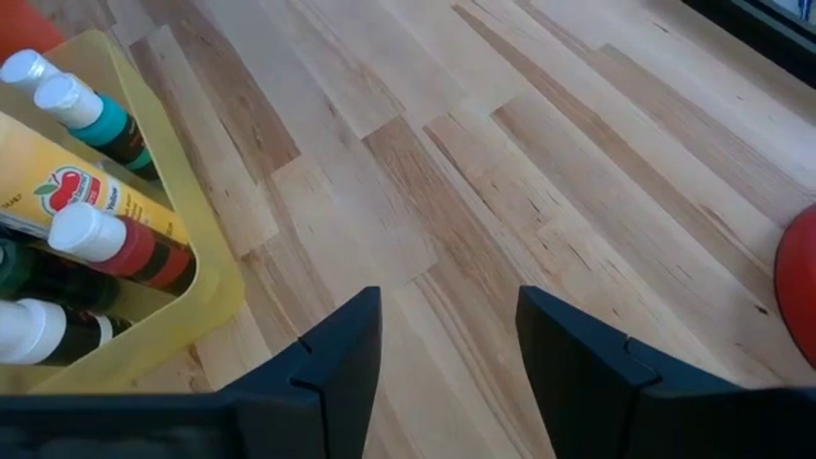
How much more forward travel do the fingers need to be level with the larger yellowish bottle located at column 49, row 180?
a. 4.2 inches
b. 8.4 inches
a

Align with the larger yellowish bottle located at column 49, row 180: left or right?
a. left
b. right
a

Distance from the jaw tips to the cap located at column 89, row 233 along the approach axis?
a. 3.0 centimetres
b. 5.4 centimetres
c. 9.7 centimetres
c

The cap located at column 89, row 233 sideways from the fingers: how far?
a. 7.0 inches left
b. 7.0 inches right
a

